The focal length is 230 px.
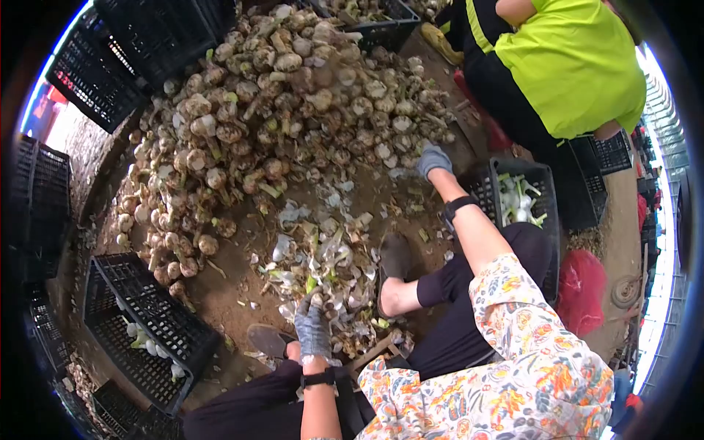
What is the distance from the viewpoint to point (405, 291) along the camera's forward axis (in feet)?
1.71

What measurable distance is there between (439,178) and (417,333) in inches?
19.84

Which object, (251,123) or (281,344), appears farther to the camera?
(281,344)

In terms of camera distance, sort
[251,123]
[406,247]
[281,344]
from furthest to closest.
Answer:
[406,247], [281,344], [251,123]

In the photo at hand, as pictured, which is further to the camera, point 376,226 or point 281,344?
point 376,226

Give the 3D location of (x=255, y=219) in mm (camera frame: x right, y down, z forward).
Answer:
(-269, -11, 595)

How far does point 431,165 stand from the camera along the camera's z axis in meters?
0.43

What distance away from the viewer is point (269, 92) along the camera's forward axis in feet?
1.26

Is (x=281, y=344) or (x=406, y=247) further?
(x=406, y=247)

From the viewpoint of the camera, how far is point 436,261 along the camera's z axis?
66.4 centimetres

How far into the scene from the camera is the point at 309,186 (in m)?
0.62

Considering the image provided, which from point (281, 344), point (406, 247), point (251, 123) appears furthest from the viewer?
point (406, 247)

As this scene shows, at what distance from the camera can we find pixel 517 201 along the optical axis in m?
0.52

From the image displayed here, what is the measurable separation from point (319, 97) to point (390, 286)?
0.49 meters

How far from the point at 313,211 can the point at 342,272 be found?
18.6cm

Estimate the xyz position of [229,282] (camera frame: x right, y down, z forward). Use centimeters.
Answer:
(-35.4, 17.3, 56.9)

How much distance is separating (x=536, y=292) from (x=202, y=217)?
0.70 meters

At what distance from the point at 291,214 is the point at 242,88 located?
0.35 m

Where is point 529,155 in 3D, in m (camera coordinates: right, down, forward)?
(0.771, -0.293, 0.717)

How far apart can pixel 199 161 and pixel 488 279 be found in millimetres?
580

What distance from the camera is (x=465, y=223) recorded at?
0.35m

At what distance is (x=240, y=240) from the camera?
57.5 centimetres

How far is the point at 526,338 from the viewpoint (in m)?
0.17
